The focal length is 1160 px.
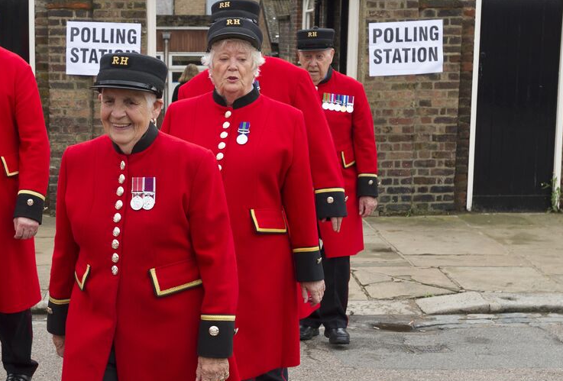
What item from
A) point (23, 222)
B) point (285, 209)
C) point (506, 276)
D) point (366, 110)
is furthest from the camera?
point (506, 276)

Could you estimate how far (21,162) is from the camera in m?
6.01

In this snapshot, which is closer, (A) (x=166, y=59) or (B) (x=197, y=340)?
(B) (x=197, y=340)

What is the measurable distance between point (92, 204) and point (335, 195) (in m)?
1.92

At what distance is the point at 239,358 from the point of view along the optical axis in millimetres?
4808

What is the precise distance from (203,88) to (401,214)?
7.18 m

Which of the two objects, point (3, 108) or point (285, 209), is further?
point (3, 108)

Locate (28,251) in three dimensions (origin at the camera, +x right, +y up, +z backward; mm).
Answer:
(-1362, -327, -6175)

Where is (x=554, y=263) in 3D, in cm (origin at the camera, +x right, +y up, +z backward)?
(235, -64, -1025)

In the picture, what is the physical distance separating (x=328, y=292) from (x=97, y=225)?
12.1 feet

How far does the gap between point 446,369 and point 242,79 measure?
9.32 feet

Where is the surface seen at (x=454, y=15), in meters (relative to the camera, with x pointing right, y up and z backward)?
(1.82, 1.85, -12.60)

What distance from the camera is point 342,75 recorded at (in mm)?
7430

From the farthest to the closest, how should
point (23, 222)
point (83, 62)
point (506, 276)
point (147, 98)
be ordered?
point (83, 62) > point (506, 276) > point (23, 222) > point (147, 98)

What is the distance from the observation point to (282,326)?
16.3ft

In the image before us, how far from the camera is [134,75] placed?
3873mm

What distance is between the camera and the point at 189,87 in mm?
5883

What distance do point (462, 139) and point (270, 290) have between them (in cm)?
834

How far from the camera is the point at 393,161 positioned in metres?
12.7

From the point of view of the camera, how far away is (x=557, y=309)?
28.5ft

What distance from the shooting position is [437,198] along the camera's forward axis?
12839mm

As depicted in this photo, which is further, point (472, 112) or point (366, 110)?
point (472, 112)

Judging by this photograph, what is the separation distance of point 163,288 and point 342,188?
187 centimetres
